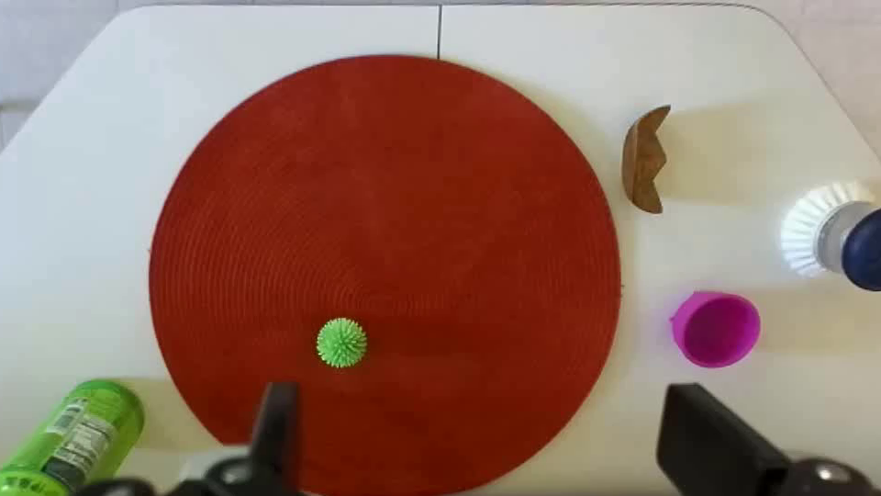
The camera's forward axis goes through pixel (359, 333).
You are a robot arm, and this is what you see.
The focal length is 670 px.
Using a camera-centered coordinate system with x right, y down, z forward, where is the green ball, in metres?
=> -0.012, 0.003, 0.513
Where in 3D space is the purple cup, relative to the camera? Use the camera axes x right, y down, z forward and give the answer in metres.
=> 0.280, -0.011, 0.524
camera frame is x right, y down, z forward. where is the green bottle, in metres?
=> -0.196, 0.085, 0.463
